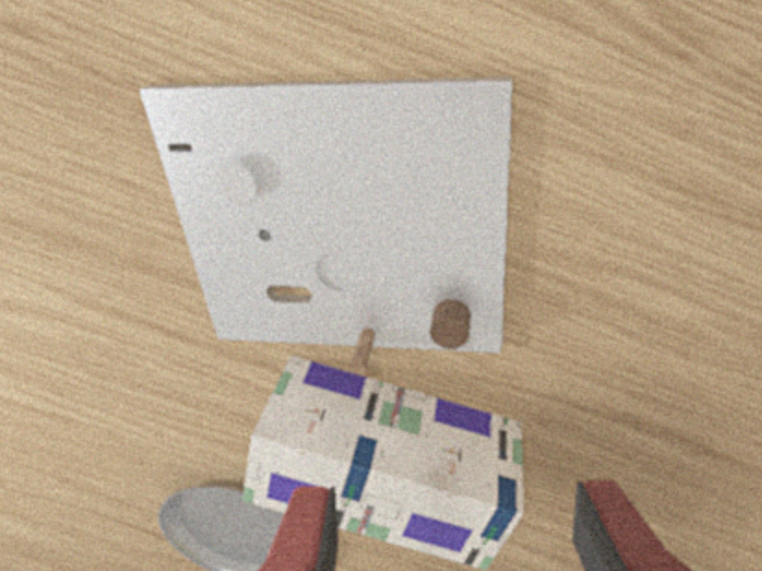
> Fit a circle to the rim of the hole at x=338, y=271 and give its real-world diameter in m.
Around 0.030 meters.
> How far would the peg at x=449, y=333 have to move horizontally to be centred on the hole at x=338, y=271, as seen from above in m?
Around 0.081 meters.
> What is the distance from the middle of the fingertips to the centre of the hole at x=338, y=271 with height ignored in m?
Around 0.117 meters.
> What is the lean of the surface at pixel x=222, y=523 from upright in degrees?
Around 90°.
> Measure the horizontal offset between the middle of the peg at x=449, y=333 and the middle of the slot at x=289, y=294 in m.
Around 0.112 meters.
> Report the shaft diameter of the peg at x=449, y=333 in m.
Around 0.026 meters.
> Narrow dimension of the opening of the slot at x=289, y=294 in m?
Around 0.014 meters.
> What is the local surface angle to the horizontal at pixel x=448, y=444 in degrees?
Around 90°.
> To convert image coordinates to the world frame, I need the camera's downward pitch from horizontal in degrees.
Around 54°.
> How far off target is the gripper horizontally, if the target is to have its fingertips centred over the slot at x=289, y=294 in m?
Around 0.159 meters.
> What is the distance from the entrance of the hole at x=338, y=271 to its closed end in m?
Around 0.003 meters.
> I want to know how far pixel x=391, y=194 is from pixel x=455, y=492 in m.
Around 0.197 meters.
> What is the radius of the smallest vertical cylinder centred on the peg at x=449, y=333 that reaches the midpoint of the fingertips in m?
Around 0.102 meters.
